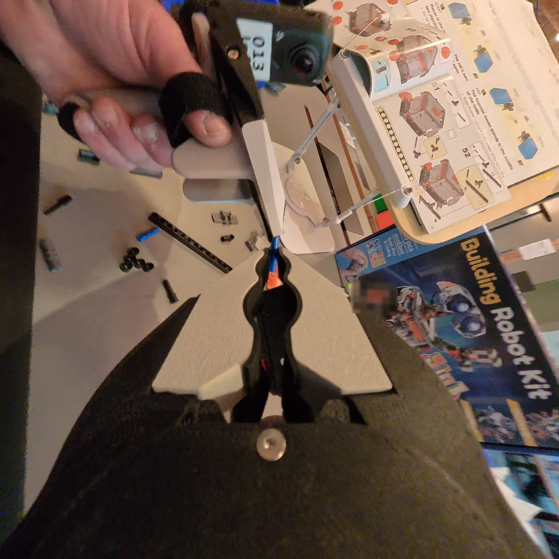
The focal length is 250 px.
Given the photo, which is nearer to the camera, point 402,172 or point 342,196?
point 402,172

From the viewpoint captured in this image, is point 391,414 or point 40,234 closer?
point 391,414

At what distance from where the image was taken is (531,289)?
4.20 m

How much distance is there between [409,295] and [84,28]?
43.5 centimetres

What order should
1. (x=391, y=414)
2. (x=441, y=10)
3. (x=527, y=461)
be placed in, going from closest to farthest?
(x=391, y=414), (x=441, y=10), (x=527, y=461)

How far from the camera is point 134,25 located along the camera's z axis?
0.12m

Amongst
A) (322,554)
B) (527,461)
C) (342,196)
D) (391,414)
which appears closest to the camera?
(322,554)

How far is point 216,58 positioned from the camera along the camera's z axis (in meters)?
0.14

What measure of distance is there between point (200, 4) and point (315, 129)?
27.7 cm

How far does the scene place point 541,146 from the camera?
0.33 metres

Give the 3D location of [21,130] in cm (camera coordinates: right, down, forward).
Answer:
(-19.4, -11.3, 17.8)

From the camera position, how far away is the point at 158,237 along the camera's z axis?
0.24 m

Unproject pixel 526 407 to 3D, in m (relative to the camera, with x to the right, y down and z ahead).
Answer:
(0.283, 0.146, 0.294)

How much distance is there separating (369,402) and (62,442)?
200 millimetres

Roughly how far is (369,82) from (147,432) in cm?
40.6

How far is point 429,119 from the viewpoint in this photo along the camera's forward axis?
1.050 ft

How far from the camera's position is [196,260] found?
0.881ft

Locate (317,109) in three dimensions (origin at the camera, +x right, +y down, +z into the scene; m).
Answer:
(0.111, -0.500, 0.709)

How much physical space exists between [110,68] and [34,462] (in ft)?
0.78

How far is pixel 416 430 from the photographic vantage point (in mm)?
57

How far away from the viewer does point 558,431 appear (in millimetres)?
277

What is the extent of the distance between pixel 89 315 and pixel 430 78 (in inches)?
18.52
